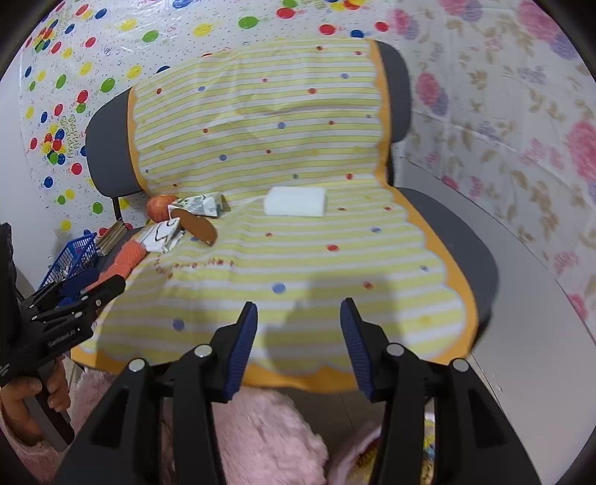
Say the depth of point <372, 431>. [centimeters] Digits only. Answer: 25.8
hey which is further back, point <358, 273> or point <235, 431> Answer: point <358, 273>
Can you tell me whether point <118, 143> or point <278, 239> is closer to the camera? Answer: point <278, 239>
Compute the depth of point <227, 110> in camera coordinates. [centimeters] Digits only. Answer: 37.2
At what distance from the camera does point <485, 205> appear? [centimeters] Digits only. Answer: 42.2
